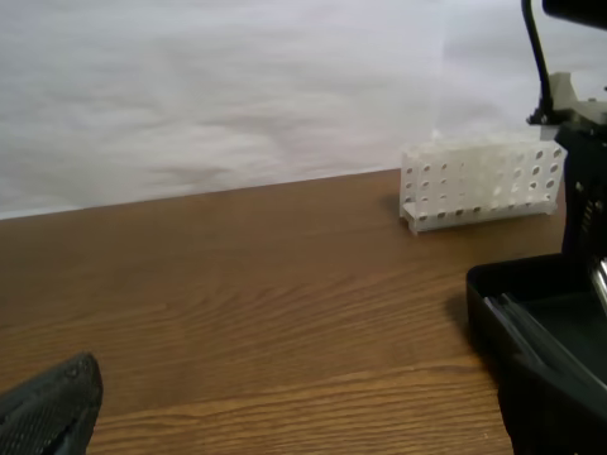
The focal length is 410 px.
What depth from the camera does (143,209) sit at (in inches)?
23.14

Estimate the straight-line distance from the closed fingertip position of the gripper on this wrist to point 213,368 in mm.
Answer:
250

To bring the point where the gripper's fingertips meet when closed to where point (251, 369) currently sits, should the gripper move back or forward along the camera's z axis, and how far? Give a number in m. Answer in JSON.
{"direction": "forward", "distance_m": 0.223}

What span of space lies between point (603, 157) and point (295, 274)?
0.276 metres

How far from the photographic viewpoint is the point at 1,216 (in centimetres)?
59.5

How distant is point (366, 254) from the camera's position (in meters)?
0.450

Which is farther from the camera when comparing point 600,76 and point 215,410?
point 600,76

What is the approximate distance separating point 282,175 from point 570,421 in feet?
1.903

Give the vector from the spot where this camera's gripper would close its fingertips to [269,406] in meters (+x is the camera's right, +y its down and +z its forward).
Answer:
(-0.023, 0.091, 0.193)

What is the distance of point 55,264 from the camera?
47.6cm

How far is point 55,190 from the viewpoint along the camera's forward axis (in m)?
0.589

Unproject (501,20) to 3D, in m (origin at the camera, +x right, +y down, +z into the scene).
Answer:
(0.274, -0.287, 0.567)

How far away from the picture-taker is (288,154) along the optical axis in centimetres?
61.9

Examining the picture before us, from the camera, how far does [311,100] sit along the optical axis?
583 mm

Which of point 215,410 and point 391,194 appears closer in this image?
point 215,410

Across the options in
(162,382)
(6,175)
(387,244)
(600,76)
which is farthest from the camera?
(600,76)

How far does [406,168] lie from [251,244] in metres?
0.198

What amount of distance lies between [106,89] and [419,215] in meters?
0.433

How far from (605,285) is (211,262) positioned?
1.175ft

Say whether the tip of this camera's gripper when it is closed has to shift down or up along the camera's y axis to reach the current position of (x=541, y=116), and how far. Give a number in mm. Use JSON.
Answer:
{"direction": "up", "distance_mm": 121}

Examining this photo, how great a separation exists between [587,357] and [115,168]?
0.589 meters

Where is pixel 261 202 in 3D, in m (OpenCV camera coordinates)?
(-0.060, -0.035, 0.582)

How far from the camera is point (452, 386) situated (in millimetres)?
291

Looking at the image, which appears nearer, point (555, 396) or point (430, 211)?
point (555, 396)

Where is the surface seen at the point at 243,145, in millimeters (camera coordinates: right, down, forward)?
(-88, -120, 602)

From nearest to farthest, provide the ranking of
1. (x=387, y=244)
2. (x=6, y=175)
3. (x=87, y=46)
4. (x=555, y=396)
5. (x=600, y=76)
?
(x=555, y=396)
(x=387, y=244)
(x=87, y=46)
(x=6, y=175)
(x=600, y=76)

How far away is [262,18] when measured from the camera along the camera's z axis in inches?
20.57
